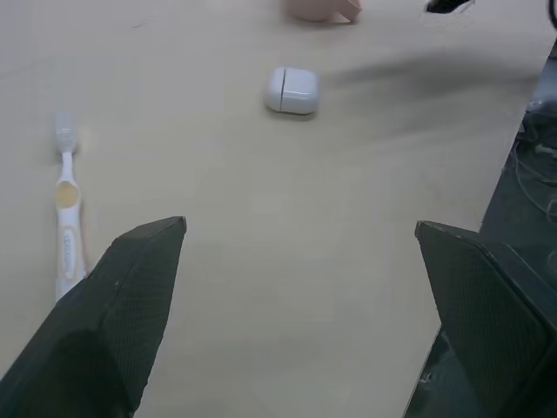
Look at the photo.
Query: Could you estimate how far point (144, 231) is from the camera (centimeters)? A rough figure will do. Number only.
Result: 8
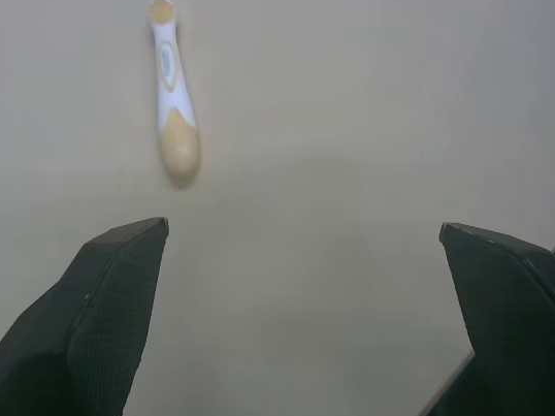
Query: Could you estimate how far point (103, 377) is from the camera (centimeters)? A rough figure will do. Number only.
Result: 6
